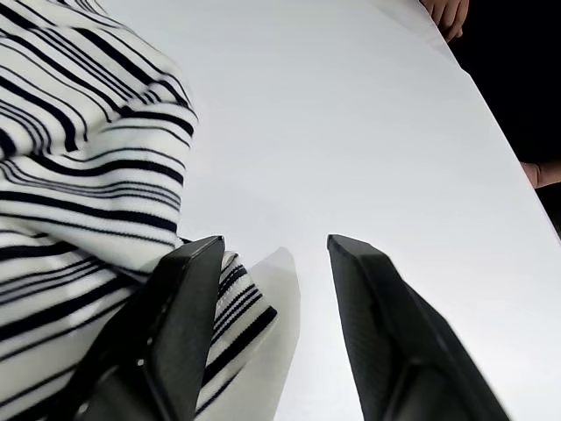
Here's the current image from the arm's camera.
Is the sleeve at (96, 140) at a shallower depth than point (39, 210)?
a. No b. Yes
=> a. No
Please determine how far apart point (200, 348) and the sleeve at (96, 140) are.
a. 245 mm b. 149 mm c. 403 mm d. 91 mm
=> d. 91 mm
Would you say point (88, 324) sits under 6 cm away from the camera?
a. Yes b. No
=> b. No
